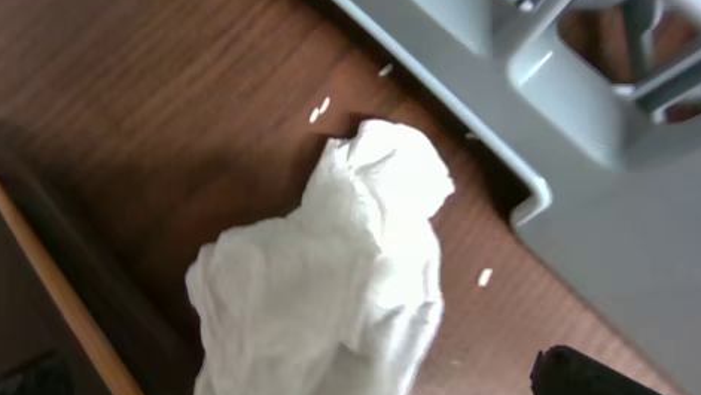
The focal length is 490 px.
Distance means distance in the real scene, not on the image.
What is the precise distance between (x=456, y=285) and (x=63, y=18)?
0.574 feet

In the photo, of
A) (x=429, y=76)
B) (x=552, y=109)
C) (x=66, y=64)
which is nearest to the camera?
(x=552, y=109)

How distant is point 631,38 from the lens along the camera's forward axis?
7.53 inches

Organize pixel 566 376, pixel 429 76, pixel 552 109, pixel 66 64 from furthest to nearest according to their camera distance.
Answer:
pixel 66 64 > pixel 429 76 > pixel 552 109 > pixel 566 376

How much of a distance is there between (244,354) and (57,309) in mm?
69

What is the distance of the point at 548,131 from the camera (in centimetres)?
12.7

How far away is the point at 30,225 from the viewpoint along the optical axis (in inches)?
5.87

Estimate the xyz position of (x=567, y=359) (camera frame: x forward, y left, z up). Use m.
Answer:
(0.090, -0.039, -0.029)

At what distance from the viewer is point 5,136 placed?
16.2cm

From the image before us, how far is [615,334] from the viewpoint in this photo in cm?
17.2

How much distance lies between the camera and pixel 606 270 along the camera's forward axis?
150 mm

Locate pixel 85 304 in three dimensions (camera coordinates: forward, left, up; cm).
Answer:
(14.6, 8.5, -3.4)

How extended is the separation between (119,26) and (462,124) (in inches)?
5.26

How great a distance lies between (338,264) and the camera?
0.140m

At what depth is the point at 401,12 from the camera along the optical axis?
13.5 cm

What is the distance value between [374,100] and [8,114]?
0.134 metres

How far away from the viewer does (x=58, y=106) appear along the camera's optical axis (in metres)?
0.166

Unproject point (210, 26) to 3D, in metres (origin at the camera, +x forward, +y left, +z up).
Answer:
(0.180, 0.053, 0.065)

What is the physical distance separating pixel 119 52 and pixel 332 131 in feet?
0.279

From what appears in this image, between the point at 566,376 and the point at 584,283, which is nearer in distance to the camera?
the point at 566,376

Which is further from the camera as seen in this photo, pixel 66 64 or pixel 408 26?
pixel 66 64

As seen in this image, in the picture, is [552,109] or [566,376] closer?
[566,376]

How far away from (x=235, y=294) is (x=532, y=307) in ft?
0.333
